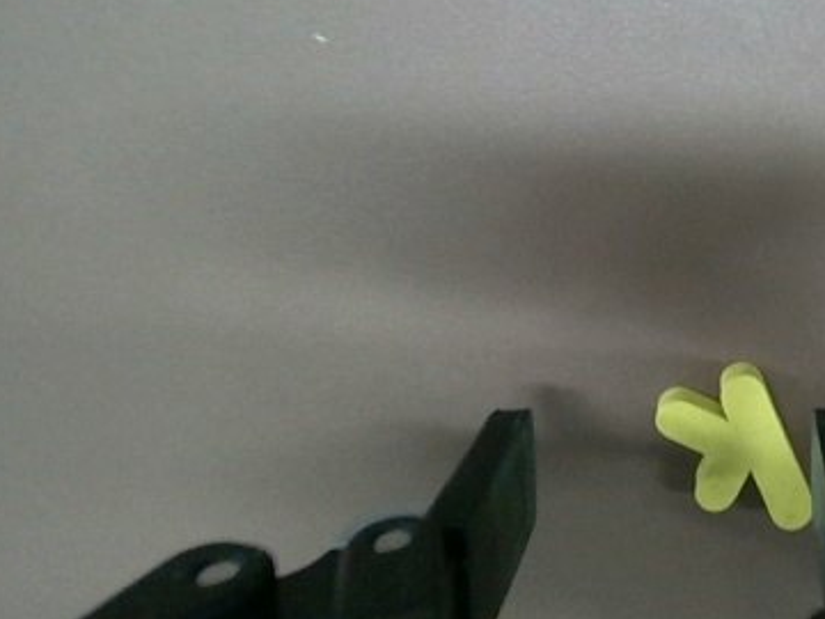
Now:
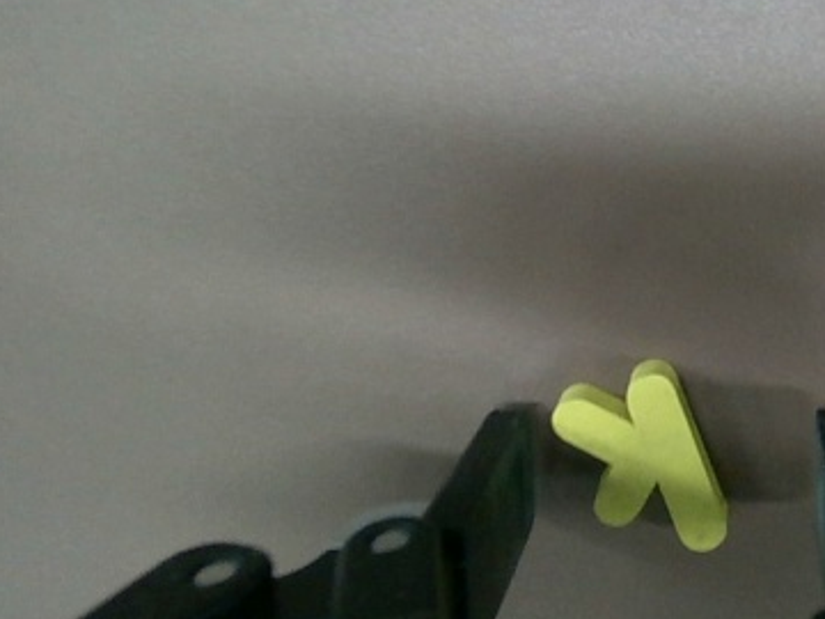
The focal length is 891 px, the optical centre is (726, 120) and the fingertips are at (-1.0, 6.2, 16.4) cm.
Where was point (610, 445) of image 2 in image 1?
[706, 439]
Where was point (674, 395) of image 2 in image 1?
[763, 393]
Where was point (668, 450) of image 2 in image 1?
[759, 442]
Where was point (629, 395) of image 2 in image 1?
[722, 395]
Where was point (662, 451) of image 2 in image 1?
[754, 442]
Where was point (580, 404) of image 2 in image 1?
[679, 404]
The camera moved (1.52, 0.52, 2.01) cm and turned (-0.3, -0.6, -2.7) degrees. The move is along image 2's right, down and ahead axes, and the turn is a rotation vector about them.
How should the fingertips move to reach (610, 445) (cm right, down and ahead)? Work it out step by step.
In image 1: (706, 439)
Lens distortion: small
Corrected for the turn = (706, 439) rotated by (0.3, 0.6, 2.7) degrees = (700, 433)
Disparity in x = 700 − 610 = 90 px
Pixels from centre = 700 − 726 = -26 px
Depth = (focal length × move right − pixels from centre × move ahead) ÷ disparity = (891 × 1.52 − (-26) × 2.01) ÷ 90 = (1354.32 − (-52.26)) ÷ 90 = 1406.58 ÷ 90 = 15.6 cm
Right of the camera = (x − centre x) × depth ÷ focal length = (610 − 726) × 15.6 ÷ 891 = -2.0 cm
Down from the camera = (y − centre y) × depth ÷ focal length = (445 − 120) × 15.6 ÷ 891 = 5.7 cm
From the fingertips = (right, down, depth) − fingertips = (-2.0, 5.7, 15.6) − (-1.0, 6.2, 16.4) = (-1.0, -0.5, -0.8) cm
Between the fingers? yes
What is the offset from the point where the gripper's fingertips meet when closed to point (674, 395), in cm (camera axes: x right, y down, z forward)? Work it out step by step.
In image 1: (763, 393)
Lens distortion: small
Corrected for the turn = (763, 393) rotated by (0.3, 0.6, 2.7) degrees = (760, 390)
Disparity in x = 760 − 674 = 86 px
Pixels from centre = 760 − 726 = 34 px
Depth = (focal length × move right − pixels from centre × move ahead) ÷ disparity = (891 × 1.52 − 34 × 2.01) ÷ 86 = (1354.32 − 68.34) ÷ 86 = 1285.98 ÷ 86 = 15.0 cm
Right of the camera = (x − centre x) × depth ÷ focal length = (674 − 726) × 15.0 ÷ 891 = -0.9 cm
Down from the camera = (y − centre y) × depth ÷ focal length = (395 − 120) × 15.0 ÷ 891 = 4.6 cm
From the fingertips = (right, down, depth) − fingertips = (-0.9, 4.6, 15.0) − (-1.0, 6.2, 16.4) = (0.1, -1.6, -1.4) cm
Between the fingers? maybe
